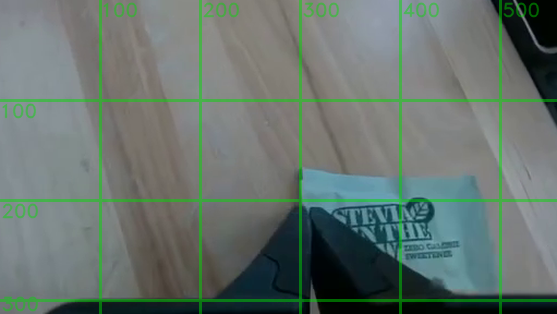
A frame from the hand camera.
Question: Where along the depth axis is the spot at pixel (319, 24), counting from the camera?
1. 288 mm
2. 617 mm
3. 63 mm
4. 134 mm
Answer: 4.

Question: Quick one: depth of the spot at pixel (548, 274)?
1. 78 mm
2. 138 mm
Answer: 2.

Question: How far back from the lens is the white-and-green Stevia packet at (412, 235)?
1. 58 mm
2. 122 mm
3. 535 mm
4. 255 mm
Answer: 2.

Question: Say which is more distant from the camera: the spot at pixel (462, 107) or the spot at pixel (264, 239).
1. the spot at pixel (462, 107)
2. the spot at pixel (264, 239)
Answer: 1.

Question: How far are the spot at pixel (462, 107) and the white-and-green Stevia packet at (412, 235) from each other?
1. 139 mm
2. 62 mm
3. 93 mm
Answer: 2.

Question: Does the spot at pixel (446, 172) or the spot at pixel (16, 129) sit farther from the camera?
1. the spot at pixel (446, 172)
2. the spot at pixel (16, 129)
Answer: 1.

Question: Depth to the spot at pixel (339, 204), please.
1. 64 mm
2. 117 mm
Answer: 2.

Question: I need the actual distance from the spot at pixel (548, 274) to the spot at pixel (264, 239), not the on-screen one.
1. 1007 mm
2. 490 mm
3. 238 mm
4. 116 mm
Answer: 4.

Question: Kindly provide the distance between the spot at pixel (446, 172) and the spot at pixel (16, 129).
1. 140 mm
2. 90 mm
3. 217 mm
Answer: 1.

